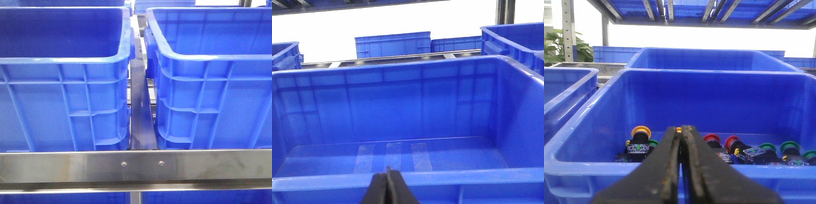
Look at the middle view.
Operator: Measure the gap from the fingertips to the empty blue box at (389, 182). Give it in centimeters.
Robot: roughly 1.8 centimeters
